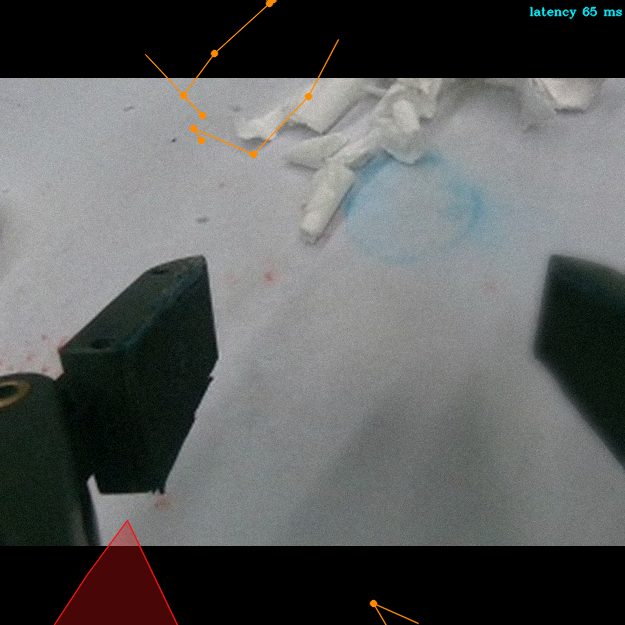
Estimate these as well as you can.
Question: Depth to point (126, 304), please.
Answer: It's 9.0 centimeters away.

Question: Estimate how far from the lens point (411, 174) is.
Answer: About 16.7 centimeters from the camera.

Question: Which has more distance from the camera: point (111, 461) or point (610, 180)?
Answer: It's point (610, 180).

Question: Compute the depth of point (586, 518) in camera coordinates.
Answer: Around 10.0 centimeters.

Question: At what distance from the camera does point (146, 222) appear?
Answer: Around 19.5 centimeters.

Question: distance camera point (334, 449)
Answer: Point (334, 449) sits about 12.6 centimeters away.

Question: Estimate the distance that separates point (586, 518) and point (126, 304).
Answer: It's about 10.6 centimeters.

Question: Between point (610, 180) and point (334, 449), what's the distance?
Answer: Roughly 11.7 centimeters in a straight line.

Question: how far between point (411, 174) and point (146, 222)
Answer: Just about 10.5 centimeters.

